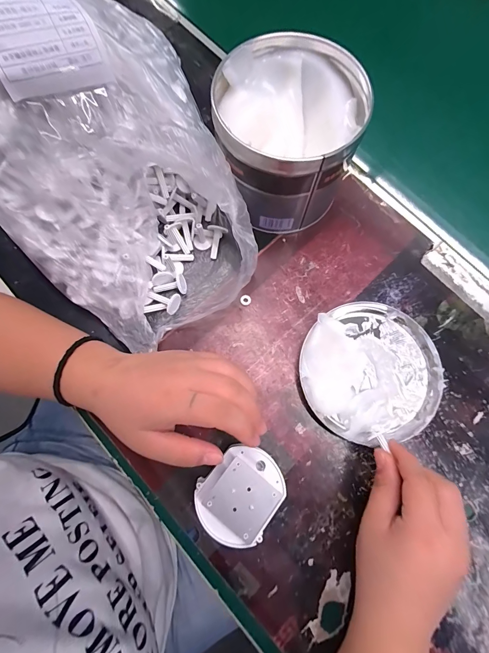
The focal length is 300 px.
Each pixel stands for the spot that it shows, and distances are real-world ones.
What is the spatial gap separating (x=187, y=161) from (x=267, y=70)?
13.3 centimetres

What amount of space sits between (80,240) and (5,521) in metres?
0.225

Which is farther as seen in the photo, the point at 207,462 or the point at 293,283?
the point at 293,283

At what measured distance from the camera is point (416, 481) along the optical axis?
0.215 meters

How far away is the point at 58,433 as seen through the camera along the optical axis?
425 millimetres

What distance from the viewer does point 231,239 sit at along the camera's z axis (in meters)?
0.320

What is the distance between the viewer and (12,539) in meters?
0.210

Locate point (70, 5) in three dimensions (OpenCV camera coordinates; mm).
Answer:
(-120, -220, 209)

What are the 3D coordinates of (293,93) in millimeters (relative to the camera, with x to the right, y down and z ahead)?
(45, -214, 280)

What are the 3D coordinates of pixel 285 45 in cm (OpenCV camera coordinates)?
(3.5, -24.2, 26.2)

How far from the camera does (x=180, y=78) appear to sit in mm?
287

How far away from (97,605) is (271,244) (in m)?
0.334

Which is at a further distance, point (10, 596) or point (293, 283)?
point (293, 283)

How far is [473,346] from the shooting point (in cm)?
30.1

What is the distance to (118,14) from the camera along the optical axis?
26.2 cm

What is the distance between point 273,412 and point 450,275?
0.232m

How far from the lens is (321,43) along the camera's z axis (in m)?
0.256

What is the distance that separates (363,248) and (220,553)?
316mm

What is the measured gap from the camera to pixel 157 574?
34.1 centimetres

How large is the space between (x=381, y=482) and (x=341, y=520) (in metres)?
0.058

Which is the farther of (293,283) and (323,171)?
(293,283)
